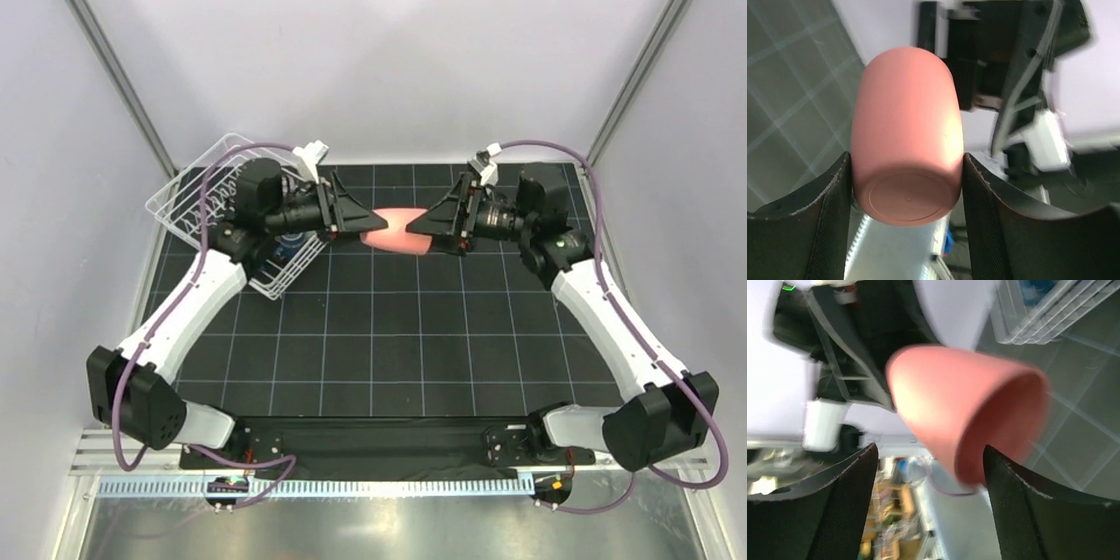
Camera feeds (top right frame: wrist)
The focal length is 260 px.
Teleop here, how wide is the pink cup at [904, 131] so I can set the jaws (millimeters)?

about 59 millimeters

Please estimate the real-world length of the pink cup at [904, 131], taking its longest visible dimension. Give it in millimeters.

about 107 millimeters

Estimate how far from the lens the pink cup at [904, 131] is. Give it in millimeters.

about 120 millimeters

